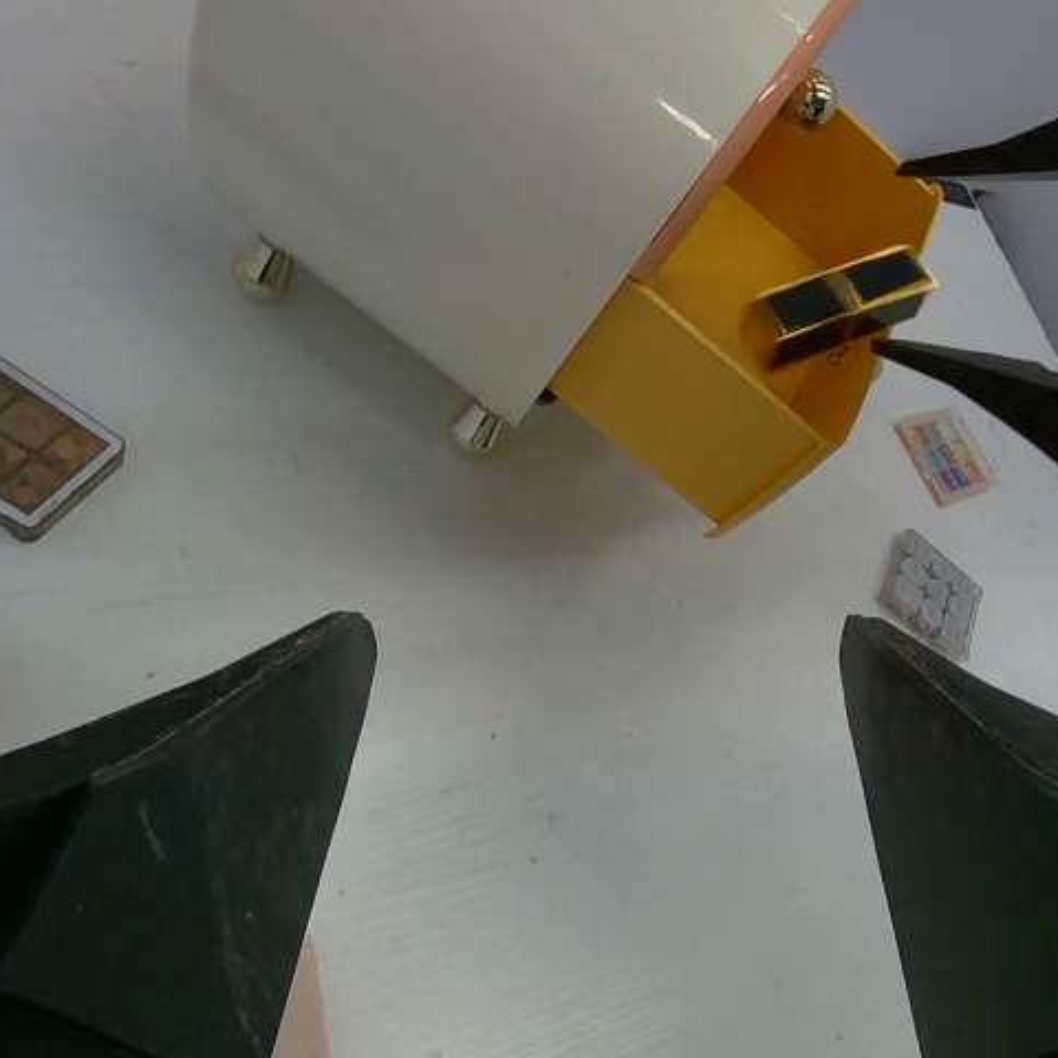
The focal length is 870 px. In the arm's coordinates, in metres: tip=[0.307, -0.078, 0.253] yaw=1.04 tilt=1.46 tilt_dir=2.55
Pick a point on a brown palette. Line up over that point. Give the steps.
Brown palette: at (25, 452)
Where the gripper would land: (308, 870)
Gap right in the picture: about -0.137 m
Gap up in the picture: about 0.135 m
Picture right, in the arm's axes = (cos(yaw), sin(yaw)) = (cos(1.04), sin(1.04)) = (0.506, 0.862)
Picture up, in the arm's axes = (-sin(yaw), cos(yaw)) = (-0.862, 0.506)
Move = gap right * picture right + gap up * picture up = -0.137 * (0.506, 0.862) + 0.135 * (-0.862, 0.506) = (-0.186, -0.050) m
Target = tip + move = (0.307, -0.078) + (-0.186, -0.050) = (0.121, -0.128) m
Distance to move = sqrt((-0.186)^2 + (-0.050)^2) = 0.193 m
Lined up before the move (within 0.02 m)? 0.193 >= 0.02, so no
